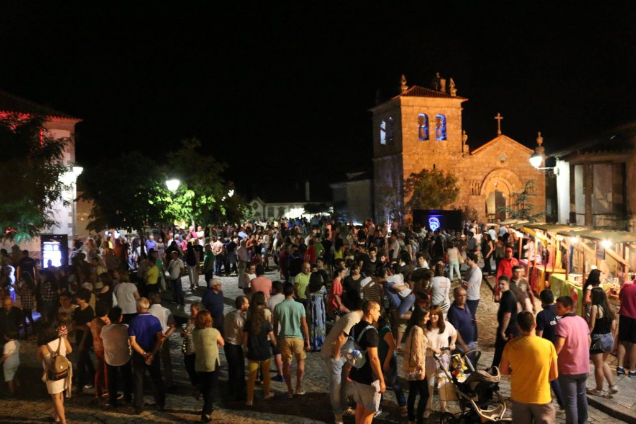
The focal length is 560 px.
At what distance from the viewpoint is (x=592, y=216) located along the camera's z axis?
17547 mm

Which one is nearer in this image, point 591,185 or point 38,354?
point 38,354

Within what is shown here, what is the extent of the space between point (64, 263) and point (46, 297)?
3.19 m

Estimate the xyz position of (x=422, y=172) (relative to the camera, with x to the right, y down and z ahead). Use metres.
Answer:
(6.99, -2.67, 37.94)

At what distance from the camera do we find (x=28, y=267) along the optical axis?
42.9 feet

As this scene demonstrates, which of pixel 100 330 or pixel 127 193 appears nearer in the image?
pixel 100 330

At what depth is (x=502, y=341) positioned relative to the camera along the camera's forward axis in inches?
314

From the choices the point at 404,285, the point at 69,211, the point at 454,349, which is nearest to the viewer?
the point at 454,349

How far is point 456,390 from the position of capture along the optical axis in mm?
6320

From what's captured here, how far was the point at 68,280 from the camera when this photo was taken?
14.0m

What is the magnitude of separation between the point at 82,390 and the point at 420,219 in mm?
22108

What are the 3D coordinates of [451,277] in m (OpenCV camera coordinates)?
(3.98, 1.94, 16.77)

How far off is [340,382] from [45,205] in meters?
10.6

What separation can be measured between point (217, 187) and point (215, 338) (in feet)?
53.4

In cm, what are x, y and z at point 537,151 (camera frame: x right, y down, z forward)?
(691, -191, 1775)

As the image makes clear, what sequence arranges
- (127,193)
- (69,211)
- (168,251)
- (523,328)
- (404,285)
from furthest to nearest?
(69,211) > (127,193) > (168,251) > (404,285) > (523,328)

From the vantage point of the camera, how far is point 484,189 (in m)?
39.2

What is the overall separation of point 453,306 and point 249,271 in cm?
463

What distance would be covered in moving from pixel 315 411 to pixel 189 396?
1.89 meters

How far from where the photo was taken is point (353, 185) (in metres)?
48.4

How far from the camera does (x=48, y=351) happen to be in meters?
6.80

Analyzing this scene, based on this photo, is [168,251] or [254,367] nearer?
[254,367]

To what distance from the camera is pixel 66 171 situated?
14.9 meters
